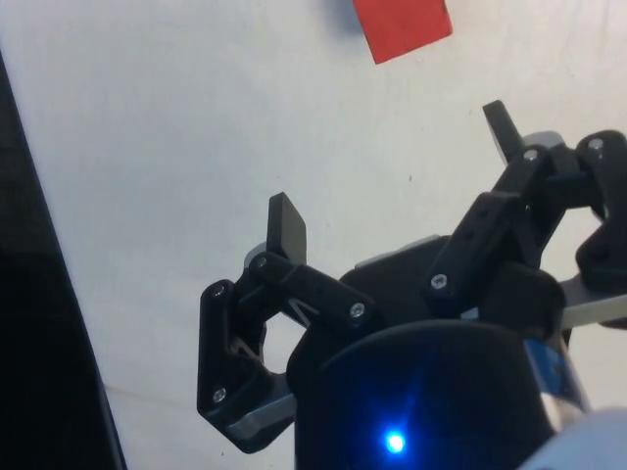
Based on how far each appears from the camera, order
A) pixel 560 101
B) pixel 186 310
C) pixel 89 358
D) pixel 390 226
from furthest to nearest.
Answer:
pixel 89 358 > pixel 186 310 > pixel 390 226 > pixel 560 101

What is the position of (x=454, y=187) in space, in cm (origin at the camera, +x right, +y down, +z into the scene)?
(11.3, -4.7, 48.5)

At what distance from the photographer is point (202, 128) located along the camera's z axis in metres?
0.451

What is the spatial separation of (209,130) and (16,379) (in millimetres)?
1164

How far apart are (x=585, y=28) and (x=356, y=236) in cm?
23.1

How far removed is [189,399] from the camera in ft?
2.207

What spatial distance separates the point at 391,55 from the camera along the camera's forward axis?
1.181 ft

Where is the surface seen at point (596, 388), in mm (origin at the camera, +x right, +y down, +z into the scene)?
(309, 157, 662)

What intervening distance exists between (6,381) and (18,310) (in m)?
0.192

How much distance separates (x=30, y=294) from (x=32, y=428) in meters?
0.388

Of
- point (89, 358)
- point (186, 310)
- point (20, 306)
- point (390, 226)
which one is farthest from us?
point (20, 306)

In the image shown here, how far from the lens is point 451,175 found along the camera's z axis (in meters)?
0.478

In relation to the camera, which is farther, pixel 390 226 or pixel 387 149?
pixel 390 226

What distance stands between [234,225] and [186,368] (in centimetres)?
20.6

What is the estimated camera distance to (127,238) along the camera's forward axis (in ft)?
1.705

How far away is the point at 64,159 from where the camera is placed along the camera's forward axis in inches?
18.42

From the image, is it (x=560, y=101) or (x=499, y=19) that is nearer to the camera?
(x=499, y=19)

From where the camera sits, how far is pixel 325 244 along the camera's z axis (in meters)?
0.524

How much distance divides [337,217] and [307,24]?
16.4cm

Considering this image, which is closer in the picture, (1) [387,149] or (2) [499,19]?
(2) [499,19]

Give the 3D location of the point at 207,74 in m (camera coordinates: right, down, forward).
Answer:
(-0.076, -0.121, 0.423)

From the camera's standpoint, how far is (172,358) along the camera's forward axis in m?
0.626

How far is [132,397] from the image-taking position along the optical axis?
2.194 ft
